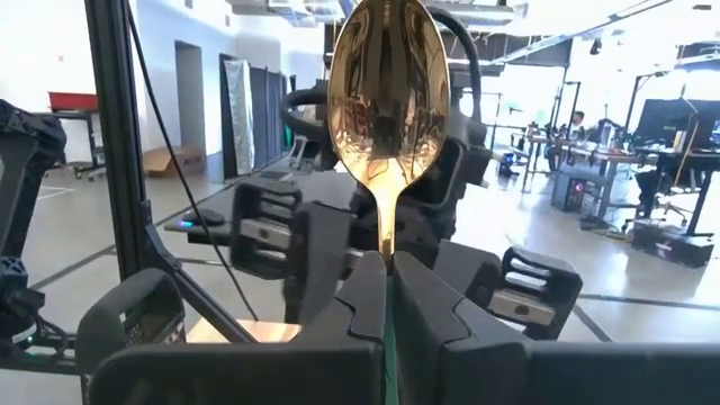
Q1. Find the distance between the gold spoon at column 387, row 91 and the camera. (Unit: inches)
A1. 4.6 in, roughly.

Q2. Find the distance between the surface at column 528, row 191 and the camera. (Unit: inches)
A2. 214.3 in, roughly.

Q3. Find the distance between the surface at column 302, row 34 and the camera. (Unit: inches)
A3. 228.8 in, roughly.

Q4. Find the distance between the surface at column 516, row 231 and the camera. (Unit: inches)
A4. 154.8 in, roughly.

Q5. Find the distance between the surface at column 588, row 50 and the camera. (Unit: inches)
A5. 198.4 in, roughly.

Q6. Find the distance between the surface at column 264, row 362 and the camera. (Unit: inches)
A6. 1.4 in, roughly.

